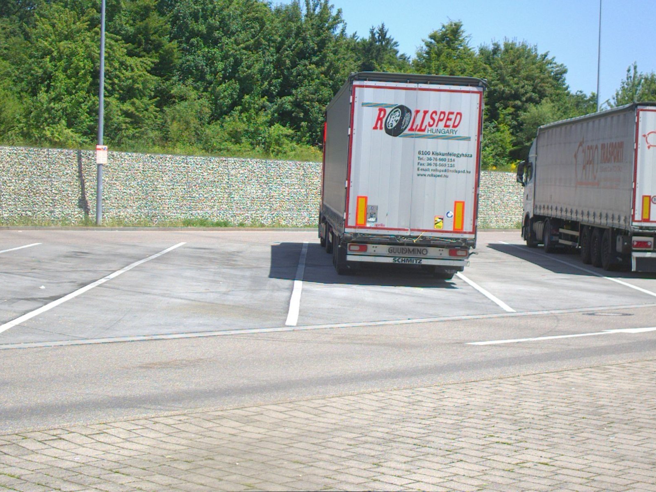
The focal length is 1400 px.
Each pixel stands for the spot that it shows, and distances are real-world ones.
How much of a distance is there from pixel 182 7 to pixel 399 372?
46.3 meters

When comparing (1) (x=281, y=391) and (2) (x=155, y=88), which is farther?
(2) (x=155, y=88)

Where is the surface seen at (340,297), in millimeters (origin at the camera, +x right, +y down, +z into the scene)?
(201, 859, 23542)

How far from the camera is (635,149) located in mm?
33123

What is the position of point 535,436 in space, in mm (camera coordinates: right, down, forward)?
(1324, 1213, 8990)

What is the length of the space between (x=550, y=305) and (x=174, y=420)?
51.0ft

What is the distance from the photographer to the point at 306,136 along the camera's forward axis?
194ft

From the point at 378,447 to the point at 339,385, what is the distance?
3.84 meters

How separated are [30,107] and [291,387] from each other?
38.6 m

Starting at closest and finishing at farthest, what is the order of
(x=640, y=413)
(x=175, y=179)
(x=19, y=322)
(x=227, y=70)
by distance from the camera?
1. (x=640, y=413)
2. (x=19, y=322)
3. (x=175, y=179)
4. (x=227, y=70)

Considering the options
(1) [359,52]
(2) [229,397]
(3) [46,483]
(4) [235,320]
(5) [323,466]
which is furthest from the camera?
(1) [359,52]

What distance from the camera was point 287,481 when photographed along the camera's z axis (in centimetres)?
731

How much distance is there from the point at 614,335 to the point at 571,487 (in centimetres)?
1078

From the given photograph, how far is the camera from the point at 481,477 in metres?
7.64

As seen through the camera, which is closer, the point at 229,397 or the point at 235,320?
the point at 229,397

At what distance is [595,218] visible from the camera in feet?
123

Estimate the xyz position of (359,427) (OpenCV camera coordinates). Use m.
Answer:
(0.21, 1.19, 9.26)

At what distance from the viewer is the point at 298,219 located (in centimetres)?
5494

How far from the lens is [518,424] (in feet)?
31.0

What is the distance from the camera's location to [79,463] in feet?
25.2

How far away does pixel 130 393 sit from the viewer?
450 inches

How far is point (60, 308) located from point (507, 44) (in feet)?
184
